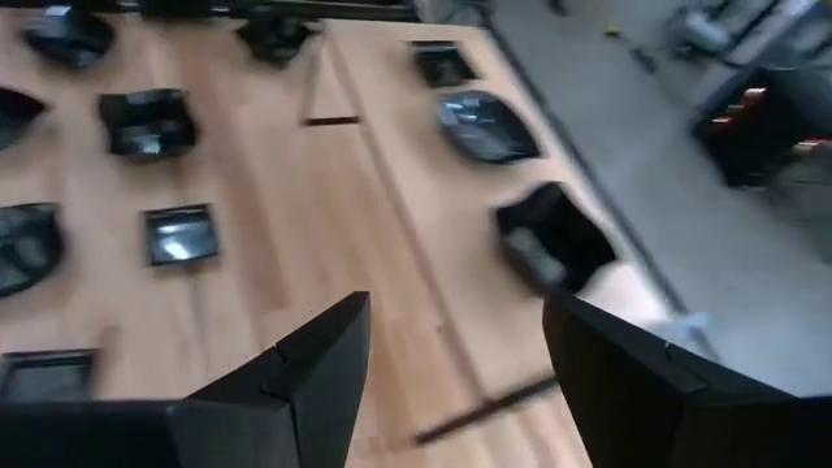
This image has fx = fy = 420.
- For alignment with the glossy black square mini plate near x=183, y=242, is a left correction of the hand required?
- yes
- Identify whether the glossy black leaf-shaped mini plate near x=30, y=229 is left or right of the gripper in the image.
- left
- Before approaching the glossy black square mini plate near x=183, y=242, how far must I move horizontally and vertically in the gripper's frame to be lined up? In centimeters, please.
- 24.3 cm left / 9.4 cm down
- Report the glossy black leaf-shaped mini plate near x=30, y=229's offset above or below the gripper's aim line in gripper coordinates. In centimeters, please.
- 6.5 cm down
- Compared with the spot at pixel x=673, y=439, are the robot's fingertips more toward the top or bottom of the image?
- top
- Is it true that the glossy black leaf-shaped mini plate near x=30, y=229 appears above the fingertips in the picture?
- yes
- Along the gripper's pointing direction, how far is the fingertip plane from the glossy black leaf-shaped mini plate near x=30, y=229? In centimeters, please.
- 23.6 cm
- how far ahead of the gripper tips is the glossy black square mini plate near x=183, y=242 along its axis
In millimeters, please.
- 280 mm
